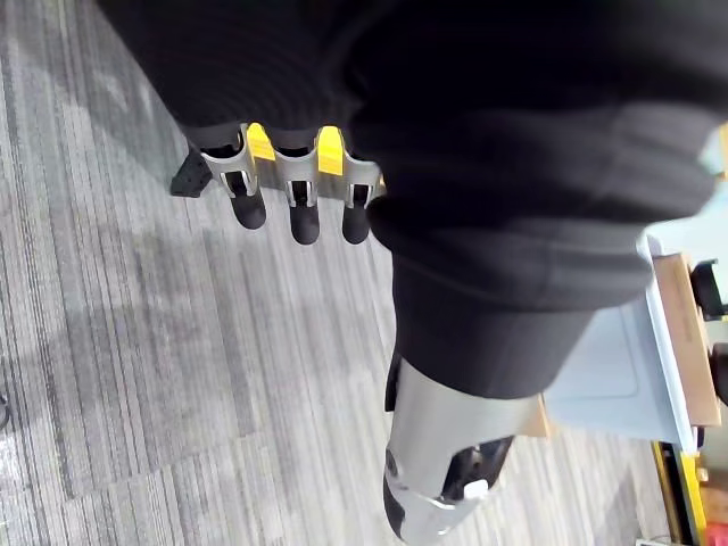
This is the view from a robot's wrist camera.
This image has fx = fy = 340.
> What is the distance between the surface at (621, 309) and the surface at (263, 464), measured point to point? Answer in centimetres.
about 90.3 centimetres
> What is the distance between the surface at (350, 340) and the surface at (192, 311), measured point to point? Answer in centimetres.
about 34.6 centimetres
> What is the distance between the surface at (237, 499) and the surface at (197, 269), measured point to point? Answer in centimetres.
about 39.2 centimetres
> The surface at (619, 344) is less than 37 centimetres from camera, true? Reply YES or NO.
NO
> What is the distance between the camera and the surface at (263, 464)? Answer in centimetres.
about 60.8 centimetres
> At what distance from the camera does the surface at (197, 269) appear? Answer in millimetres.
about 615 millimetres
